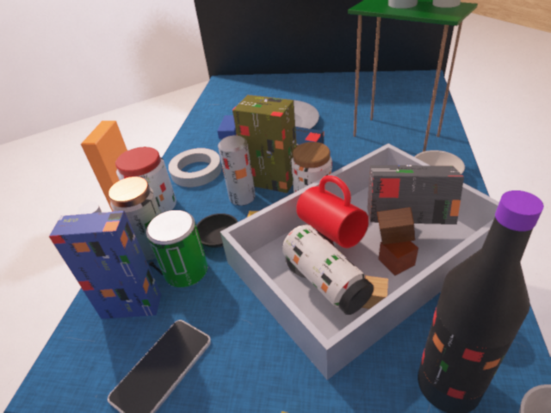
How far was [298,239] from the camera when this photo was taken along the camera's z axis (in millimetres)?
595

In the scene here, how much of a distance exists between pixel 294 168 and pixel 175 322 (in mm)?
336

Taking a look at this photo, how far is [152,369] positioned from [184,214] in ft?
0.742

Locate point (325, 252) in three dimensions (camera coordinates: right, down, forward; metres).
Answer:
(0.071, 0.065, 0.573)

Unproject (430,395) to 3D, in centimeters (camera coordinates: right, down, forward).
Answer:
(18.6, 22.7, 49.2)

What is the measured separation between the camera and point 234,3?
116.1cm

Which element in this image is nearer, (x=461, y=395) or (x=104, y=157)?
(x=461, y=395)

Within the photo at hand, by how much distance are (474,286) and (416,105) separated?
0.788 m

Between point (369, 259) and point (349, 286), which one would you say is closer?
point (349, 286)

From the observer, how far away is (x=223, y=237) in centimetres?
65.2

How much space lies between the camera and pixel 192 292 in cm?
66.1

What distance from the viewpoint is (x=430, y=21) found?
0.714 meters

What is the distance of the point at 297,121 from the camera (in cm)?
103.8

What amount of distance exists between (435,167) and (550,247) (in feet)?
4.731

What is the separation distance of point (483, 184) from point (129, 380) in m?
0.707

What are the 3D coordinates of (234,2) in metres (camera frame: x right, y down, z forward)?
(-0.116, -0.580, 1.160)

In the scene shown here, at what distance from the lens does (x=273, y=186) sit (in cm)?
83.2

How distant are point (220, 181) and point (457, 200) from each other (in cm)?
47.5

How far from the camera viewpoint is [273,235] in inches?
28.39

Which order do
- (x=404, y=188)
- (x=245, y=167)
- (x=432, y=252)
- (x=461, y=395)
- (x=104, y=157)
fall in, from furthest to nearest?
(x=104, y=157), (x=245, y=167), (x=432, y=252), (x=404, y=188), (x=461, y=395)

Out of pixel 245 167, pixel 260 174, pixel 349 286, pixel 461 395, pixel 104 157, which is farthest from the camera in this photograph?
pixel 104 157

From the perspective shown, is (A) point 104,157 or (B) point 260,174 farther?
(A) point 104,157

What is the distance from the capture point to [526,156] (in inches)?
87.95
